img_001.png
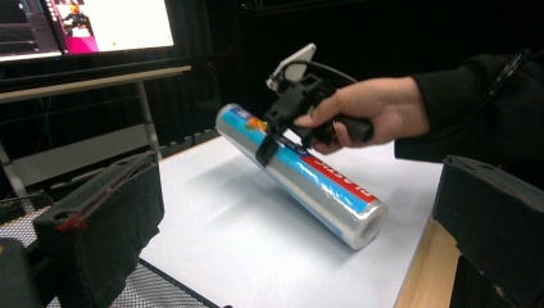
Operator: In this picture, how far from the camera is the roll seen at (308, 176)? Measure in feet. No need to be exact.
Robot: ~1 foot
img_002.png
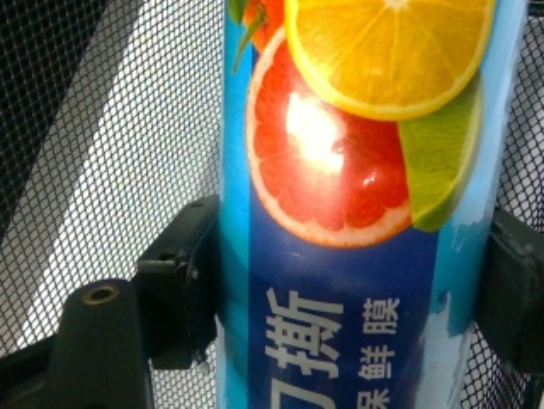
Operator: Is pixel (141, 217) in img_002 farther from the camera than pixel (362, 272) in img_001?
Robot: nope
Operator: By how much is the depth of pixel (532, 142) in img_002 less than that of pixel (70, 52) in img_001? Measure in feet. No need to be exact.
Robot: 5 feet
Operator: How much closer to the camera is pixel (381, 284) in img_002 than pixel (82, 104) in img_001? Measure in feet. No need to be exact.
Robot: 6 feet
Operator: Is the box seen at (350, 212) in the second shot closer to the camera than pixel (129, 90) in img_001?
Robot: yep
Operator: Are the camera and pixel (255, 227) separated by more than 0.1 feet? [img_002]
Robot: yep
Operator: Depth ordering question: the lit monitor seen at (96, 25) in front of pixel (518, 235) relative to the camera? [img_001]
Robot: nope
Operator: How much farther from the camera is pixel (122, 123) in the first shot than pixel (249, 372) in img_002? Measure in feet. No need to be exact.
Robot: 7 feet
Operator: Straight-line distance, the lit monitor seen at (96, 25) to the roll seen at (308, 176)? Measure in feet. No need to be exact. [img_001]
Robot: ~6 feet
